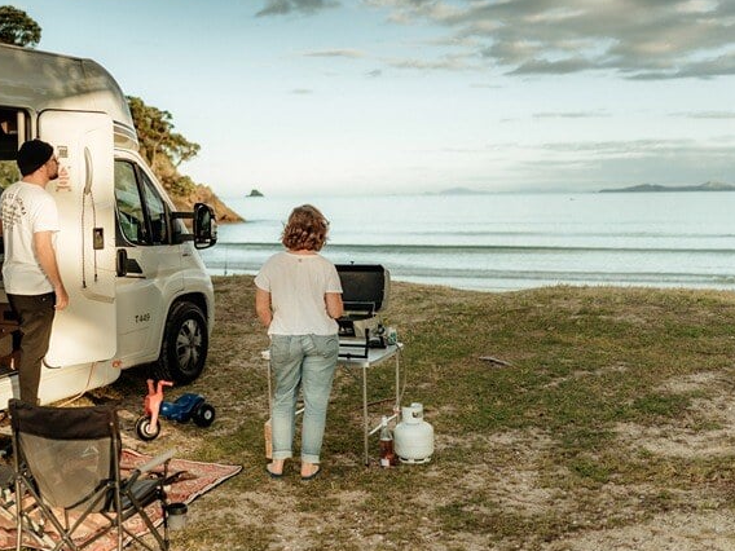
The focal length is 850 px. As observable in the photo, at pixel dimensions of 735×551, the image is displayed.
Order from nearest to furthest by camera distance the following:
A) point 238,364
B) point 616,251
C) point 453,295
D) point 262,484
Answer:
point 262,484, point 238,364, point 453,295, point 616,251

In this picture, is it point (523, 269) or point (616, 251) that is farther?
point (616, 251)

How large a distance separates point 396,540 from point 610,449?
2488 millimetres

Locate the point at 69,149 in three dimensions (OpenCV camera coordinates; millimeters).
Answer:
(-2305, -975, 6451)

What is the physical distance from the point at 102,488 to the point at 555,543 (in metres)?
2.63

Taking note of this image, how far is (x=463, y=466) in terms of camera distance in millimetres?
6502

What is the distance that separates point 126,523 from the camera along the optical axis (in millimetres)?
5303

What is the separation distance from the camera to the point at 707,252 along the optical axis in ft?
135

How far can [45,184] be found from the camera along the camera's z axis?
587 centimetres

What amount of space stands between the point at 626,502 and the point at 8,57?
527 centimetres

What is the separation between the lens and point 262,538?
5073 millimetres

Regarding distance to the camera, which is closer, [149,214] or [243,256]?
[149,214]

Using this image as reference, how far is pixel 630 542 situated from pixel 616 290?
10.2 meters

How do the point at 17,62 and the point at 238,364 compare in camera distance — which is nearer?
the point at 17,62

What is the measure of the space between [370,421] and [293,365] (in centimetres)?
209

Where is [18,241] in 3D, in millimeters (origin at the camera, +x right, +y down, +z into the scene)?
(-2395, -235, 5717)

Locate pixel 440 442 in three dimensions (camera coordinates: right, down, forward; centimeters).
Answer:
(59, 137, 706)

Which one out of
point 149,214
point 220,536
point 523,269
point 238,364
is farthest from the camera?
point 523,269

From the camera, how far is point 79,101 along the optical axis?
6601mm

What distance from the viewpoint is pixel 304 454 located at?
6.11 meters

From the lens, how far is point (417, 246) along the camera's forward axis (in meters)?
45.3

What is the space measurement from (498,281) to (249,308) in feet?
60.6

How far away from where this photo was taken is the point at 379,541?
5.08 metres
